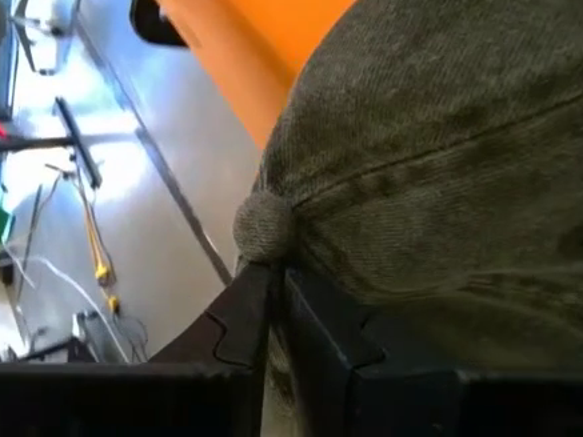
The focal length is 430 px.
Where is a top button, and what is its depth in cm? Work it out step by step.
Position in the image: (264, 224)
Edge pixels: (262, 191), (262, 261)
Apparent size = 261 - 191 = 70 px
Real size ≈ 1.7 cm
Depth = focal length · real size / apparent size = 430 · 1.7 / 70 = 10.4 cm
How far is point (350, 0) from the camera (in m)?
0.254
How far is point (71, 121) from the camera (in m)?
2.883
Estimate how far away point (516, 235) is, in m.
0.100
